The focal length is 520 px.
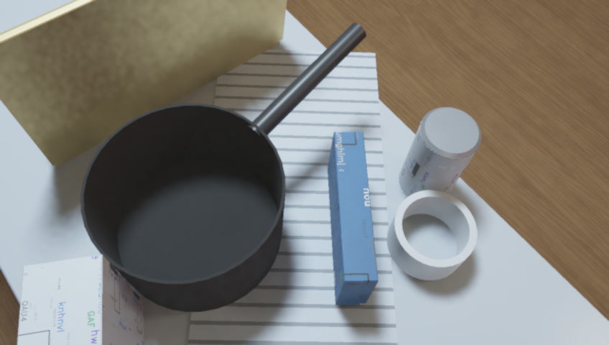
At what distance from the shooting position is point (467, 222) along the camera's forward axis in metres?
0.582

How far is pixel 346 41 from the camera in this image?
580 mm

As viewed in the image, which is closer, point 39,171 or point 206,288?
point 206,288

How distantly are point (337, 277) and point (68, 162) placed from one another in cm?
36.9

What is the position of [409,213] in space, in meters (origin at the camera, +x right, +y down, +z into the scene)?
(0.127, 0.049, 0.625)

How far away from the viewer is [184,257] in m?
0.593

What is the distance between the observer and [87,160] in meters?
0.655

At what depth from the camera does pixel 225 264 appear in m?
0.591

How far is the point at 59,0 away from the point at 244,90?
33.0cm

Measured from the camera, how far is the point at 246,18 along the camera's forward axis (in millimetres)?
657

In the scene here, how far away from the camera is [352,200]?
1.783 feet

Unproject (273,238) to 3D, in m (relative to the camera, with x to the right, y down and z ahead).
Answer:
(-0.031, 0.066, 0.522)

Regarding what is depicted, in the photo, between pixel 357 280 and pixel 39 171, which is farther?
pixel 39 171

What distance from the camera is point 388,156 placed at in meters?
0.678

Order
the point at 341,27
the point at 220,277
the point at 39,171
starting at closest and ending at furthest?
the point at 220,277 → the point at 39,171 → the point at 341,27

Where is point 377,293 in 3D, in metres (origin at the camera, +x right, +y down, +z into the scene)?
(0.083, 0.137, 0.587)

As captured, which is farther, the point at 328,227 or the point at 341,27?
the point at 341,27

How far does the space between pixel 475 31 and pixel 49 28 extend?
1.480 m

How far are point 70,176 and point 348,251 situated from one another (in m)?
0.365

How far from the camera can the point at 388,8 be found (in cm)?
171.8

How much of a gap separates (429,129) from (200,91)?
327mm

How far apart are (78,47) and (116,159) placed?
121 mm

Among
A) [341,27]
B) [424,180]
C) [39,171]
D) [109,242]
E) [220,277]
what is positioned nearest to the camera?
[220,277]
